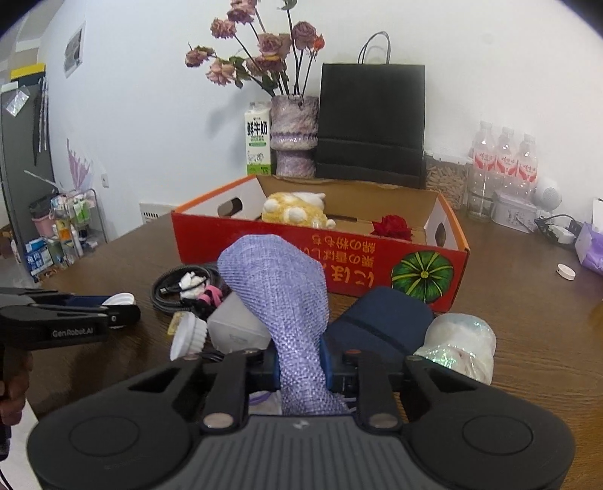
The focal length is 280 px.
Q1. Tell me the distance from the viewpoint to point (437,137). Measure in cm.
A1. 59.7 centimetres

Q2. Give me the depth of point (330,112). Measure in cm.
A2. 59.0 centimetres

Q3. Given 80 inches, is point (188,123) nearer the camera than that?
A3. yes

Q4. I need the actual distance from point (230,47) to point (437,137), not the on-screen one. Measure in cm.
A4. 71.5 centimetres

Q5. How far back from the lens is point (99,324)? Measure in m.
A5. 0.151 metres

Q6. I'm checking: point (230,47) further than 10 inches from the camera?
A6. yes

